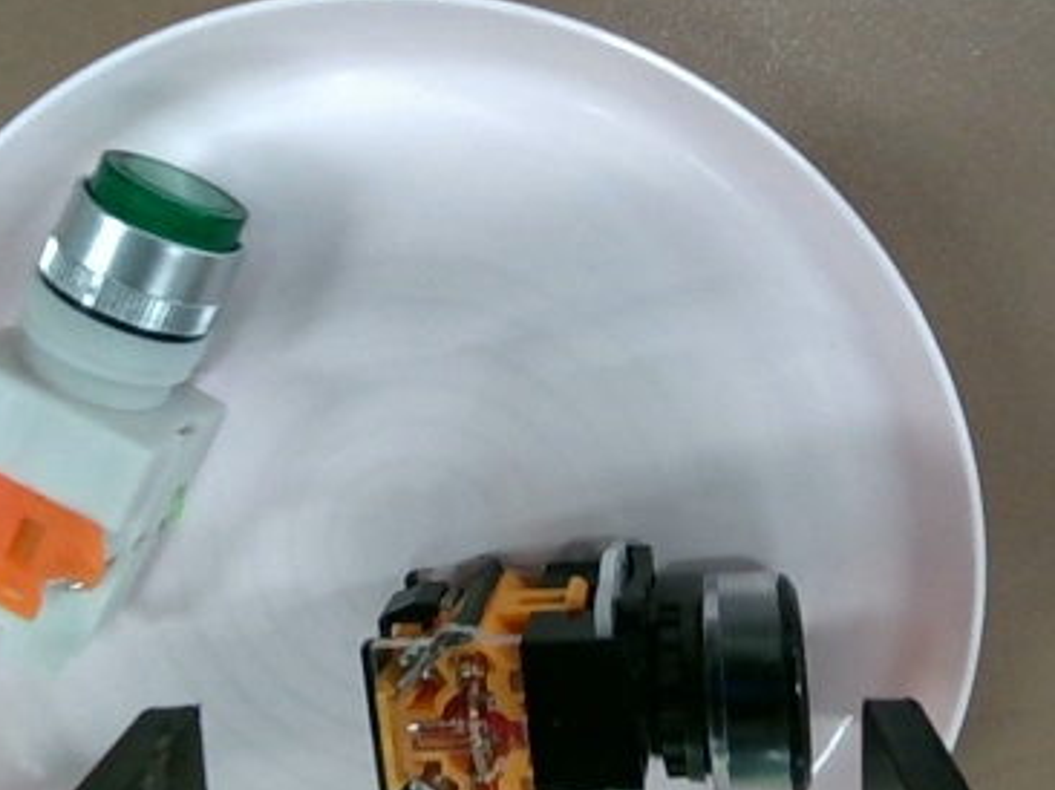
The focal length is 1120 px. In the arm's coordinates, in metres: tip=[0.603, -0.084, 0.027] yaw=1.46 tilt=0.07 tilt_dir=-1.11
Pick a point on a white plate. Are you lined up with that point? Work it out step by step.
White plate: at (552, 298)
Where the gripper would land: (536, 701)
Gap right in the picture ≈ 0.001 m
Gap up in the picture ≈ 0.058 m
Picture right, in the arm's axes = (cos(yaw), sin(yaw)) = (cos(1.46), sin(1.46)) = (0.111, 0.994)
Picture up, in the arm's axes = (-sin(yaw), cos(yaw)) = (-0.994, 0.111)
Move = gap right × picture right + gap up × picture up = 0.001 × (0.111, 0.994) + 0.058 × (-0.994, 0.111) = (-0.058, 0.007) m
Goal = tip + move = (0.603, -0.084) + (-0.058, 0.007) = (0.545, -0.077) m
Distance to move = √((-0.058)² + 0.007²) = 0.058 m
Lined up (within 0.02 m)? 0.058 ≥ 0.02, so no
